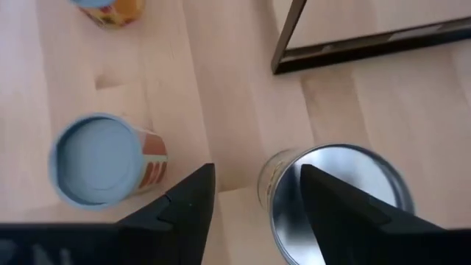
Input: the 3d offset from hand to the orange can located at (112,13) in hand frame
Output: 11.9 cm to the left, 8.0 cm up, 13.8 cm forward.
